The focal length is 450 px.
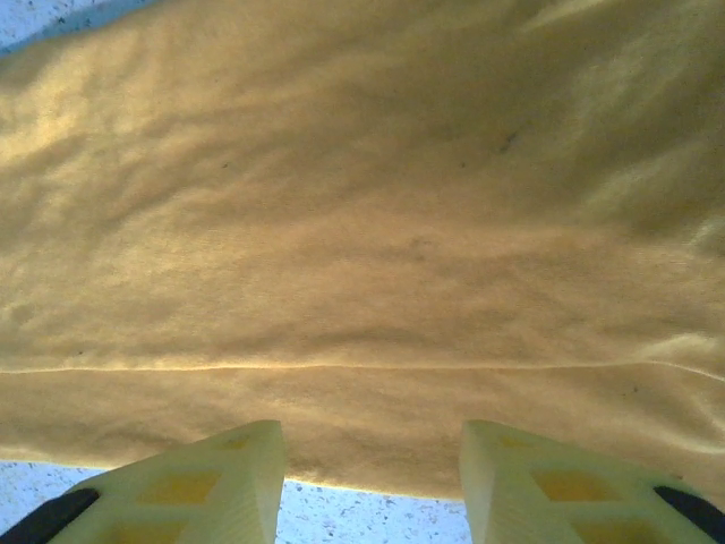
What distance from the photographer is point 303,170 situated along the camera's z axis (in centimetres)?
15.0

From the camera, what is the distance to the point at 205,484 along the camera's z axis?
69mm

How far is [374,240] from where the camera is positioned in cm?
15.1

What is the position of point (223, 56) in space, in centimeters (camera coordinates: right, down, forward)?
(-4.6, -7.2, 14.4)

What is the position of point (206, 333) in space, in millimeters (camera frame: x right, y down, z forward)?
(-65, 24, 183)

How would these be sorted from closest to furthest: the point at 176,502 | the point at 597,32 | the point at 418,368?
the point at 176,502
the point at 597,32
the point at 418,368

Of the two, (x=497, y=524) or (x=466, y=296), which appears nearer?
(x=497, y=524)

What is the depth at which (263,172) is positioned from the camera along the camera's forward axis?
0.154 meters

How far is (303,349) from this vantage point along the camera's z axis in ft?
0.568

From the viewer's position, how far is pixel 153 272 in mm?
180

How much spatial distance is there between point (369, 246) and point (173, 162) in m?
0.079

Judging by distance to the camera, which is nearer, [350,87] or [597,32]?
[597,32]

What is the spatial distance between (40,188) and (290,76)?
0.396ft

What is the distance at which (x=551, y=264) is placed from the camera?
0.139m

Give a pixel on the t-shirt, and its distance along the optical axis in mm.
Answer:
(363, 227), 151 mm

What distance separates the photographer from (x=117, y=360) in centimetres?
20.2

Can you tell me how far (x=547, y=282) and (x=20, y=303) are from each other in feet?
0.753
